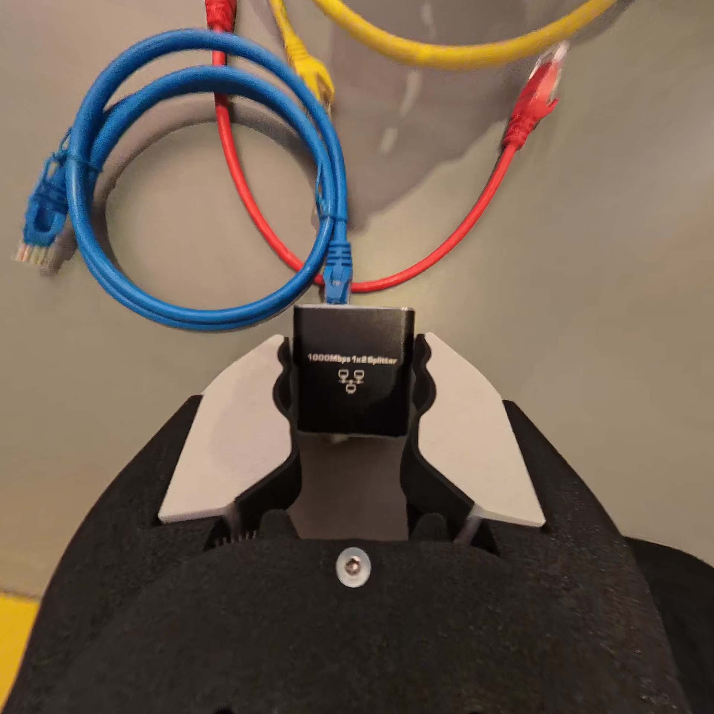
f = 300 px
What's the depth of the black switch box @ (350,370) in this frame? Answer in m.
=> 0.129 m
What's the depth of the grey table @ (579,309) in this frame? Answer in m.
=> 0.156 m
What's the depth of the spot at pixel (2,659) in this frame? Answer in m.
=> 0.126 m
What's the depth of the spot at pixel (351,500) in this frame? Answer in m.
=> 0.158 m
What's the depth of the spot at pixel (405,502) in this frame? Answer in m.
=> 0.159 m
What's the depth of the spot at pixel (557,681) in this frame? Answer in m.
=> 0.039 m
